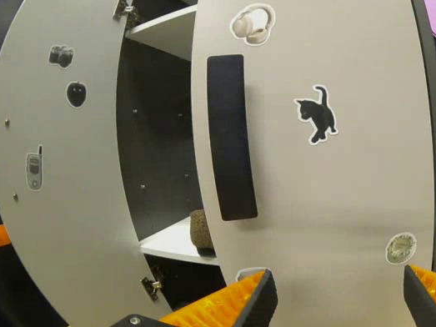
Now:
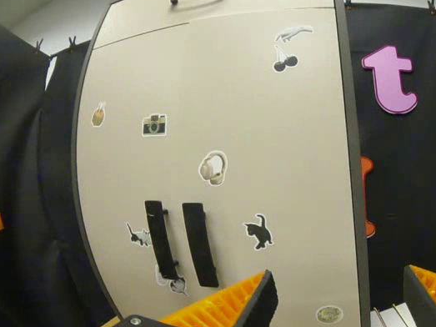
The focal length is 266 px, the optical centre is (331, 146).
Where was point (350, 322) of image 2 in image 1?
[421, 260]
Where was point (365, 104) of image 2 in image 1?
hidden
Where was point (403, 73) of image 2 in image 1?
out of view
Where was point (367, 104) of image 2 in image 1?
hidden
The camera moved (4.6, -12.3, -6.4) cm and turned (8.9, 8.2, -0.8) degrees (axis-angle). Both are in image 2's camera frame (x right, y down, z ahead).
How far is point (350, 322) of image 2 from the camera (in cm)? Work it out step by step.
In image 1: (421, 260)
Lens distortion: too large to triangulate
Depth by eye ≈ 37.1 cm
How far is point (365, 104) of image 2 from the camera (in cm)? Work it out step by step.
In image 1: hidden, so can't triangulate
Depth by eye ≈ 94.7 cm
